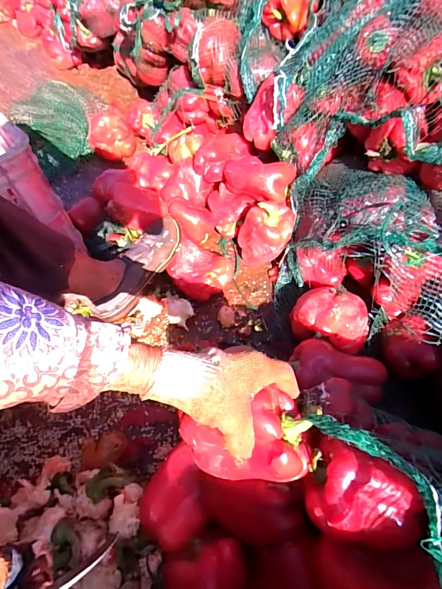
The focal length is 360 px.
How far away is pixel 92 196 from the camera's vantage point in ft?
2.509

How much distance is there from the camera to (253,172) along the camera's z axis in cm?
63.8

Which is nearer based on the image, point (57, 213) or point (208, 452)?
point (208, 452)

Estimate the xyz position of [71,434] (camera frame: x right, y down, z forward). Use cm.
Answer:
(-23.0, 21.6, 55.0)

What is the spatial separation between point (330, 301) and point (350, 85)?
0.336m

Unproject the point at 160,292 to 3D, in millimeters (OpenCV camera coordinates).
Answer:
(-115, -4, 673)

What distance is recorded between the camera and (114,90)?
1.161 metres

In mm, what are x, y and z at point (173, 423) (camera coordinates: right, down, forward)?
(-74, 201, 554)

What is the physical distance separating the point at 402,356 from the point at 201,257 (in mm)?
383

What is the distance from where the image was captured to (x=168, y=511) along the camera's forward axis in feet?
1.351

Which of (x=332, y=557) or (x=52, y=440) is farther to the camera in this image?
(x=52, y=440)

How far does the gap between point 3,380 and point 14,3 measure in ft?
6.378

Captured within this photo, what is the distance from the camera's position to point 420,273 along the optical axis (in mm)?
495

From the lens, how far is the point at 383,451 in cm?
28.0

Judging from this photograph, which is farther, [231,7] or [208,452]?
[231,7]

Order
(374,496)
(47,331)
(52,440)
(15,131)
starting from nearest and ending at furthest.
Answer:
(47,331) → (374,496) → (15,131) → (52,440)

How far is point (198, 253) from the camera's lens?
68.9cm

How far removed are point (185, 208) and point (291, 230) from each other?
210mm

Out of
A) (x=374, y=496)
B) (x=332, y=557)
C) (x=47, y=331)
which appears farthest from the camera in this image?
(x=332, y=557)

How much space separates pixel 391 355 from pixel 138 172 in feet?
2.031

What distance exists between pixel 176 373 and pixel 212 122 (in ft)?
2.501

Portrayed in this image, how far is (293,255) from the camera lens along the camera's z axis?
2.100 feet

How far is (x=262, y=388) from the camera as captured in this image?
1.082 feet
